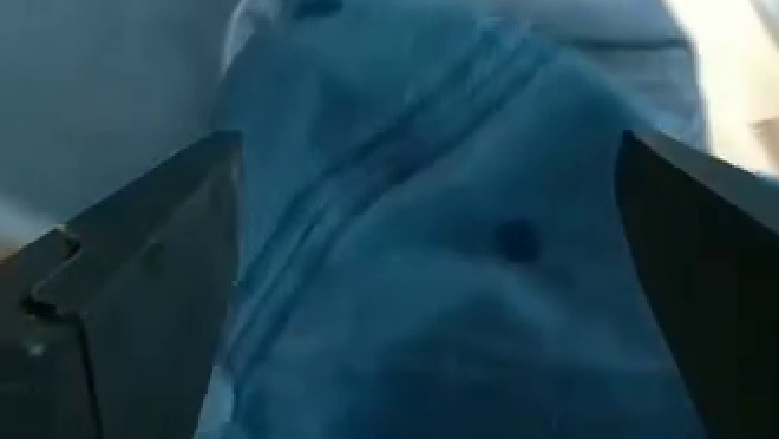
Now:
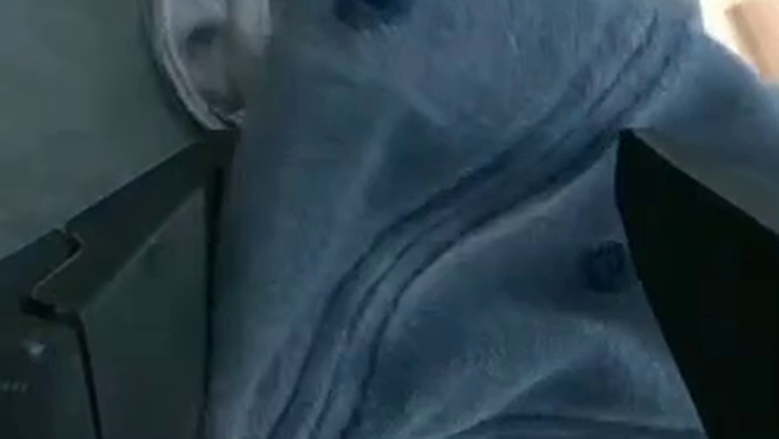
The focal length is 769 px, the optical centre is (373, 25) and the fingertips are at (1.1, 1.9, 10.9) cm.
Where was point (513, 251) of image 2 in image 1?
[444, 206]
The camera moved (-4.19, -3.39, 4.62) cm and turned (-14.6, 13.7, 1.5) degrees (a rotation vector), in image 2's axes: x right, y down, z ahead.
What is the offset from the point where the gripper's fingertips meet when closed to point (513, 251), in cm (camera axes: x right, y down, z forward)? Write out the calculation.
Same point in image 1: (444, 206)
Lens distortion: small
With the camera's turn undone = (444, 206) rotated by (14.6, -13.7, -1.5) degrees = (261, 7)
Shift in x = 261 - 513 = -252 px
Pixels from centre = 261 - 373 = -112 px
Depth = (focal length * move right - pixels from centre * move ahead) / shift = (769 * (-4.19) - (-112) * 4.62) / (-252) = (-3222.11 - (-517.44)) / (-252) = -2704.67 / (-252) = 10.7 cm
Right of the camera = (x - centre x) * depth / focal length = (513 - 373) * 10.7 / 769 = 1.9 cm
Down from the camera = (y - centre y) * depth / focal length = (251 - 25) * 10.7 / 769 = 3.1 cm
From the fingertips = (right, down, depth) - fingertips = (1.9, 3.1, 10.7) - (1.1, 1.9, 10.9) = (0.8, 1.2, -0.2) cm
Between the fingers? maybe
